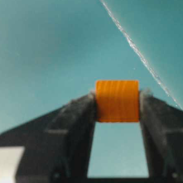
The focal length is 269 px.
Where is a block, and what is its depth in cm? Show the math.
Location: (117, 100)
Edge pixels: (117, 80), (117, 122)
Size in pixels = 122 - 80 = 42 px
Actual size: about 2.3 cm
Distance = focal length * actual size / size in pixels = 269 * 2.3 / 42 = 14.7 cm
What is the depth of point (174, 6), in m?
0.320
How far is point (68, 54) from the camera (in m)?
0.327
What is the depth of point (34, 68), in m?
0.322
